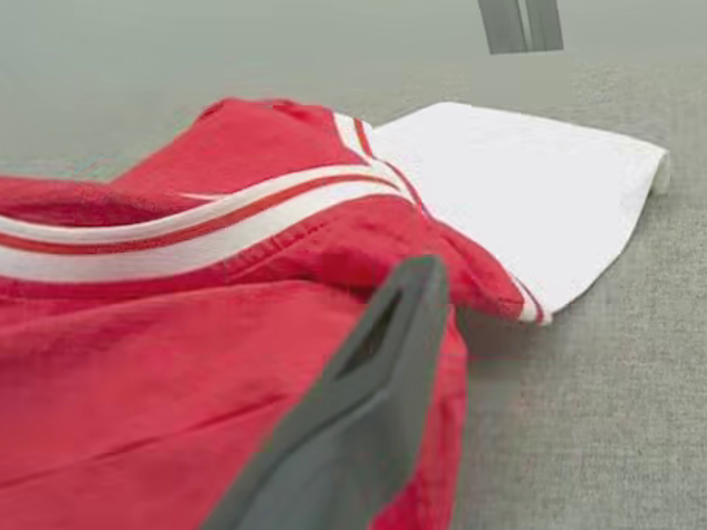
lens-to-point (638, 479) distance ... 18.9 centimetres
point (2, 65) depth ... 98.7 centimetres
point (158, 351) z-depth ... 22.3 centimetres
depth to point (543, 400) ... 21.7 centimetres
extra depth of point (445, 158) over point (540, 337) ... 6.9 centimetres
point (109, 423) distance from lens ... 21.6 centimetres
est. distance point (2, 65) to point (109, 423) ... 88.1 centimetres
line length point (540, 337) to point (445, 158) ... 9.7 centimetres
